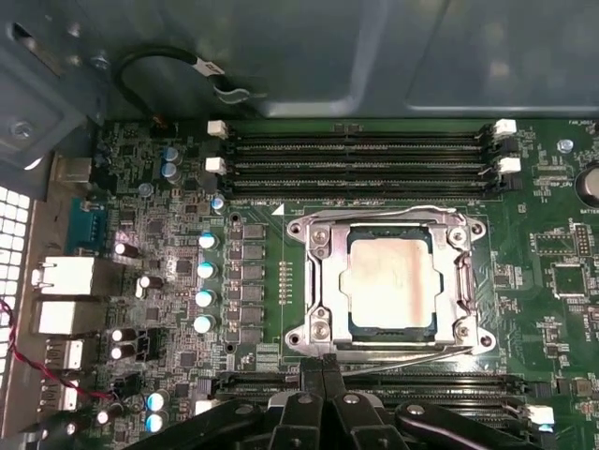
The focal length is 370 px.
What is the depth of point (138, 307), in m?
0.19
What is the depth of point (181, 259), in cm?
19.3
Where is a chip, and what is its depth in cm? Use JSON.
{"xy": [188, 358], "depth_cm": 18.3}
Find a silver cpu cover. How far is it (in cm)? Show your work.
Pixel: (389, 292)
Opposite edges: (305, 288), (473, 280)
Apparent size = sqrt((473 - 305)^2 + (288 - 280)^2) = 168 px
Actual size ≈ 8.3 cm
Distance = focal length * actual size / apparent size = 370 * 8.3 / 168 = 18.3 cm
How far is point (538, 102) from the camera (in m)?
0.19
